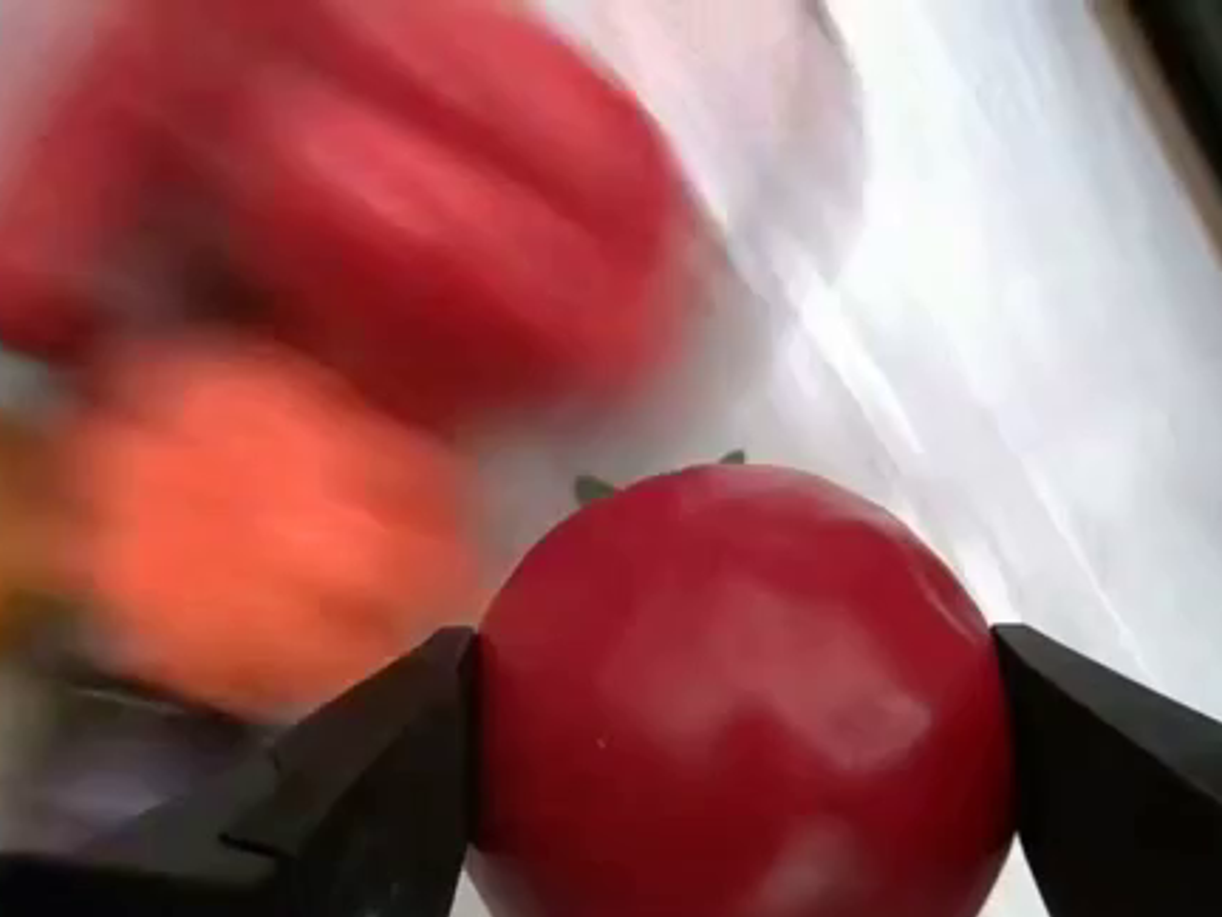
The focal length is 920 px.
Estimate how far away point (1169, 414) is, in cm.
21.4
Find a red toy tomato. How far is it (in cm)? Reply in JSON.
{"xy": [745, 762], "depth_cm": 8.0}
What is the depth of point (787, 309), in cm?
20.9
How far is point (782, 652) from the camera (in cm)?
8.3
